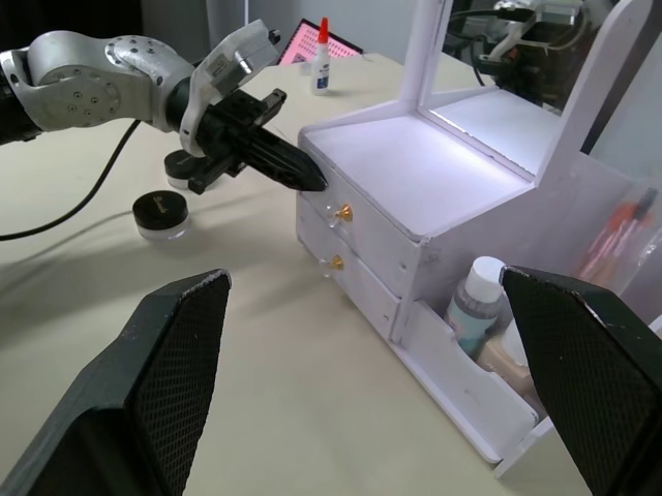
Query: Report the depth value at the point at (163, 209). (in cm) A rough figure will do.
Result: roughly 40 centimetres
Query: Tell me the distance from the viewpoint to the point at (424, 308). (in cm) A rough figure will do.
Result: roughly 28 centimetres
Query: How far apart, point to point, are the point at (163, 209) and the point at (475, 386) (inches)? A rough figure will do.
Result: roughly 13 inches
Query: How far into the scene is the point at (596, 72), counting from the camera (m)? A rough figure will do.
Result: roughly 0.24 metres
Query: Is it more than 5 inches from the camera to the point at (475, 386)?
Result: yes
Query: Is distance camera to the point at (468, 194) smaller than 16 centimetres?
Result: no
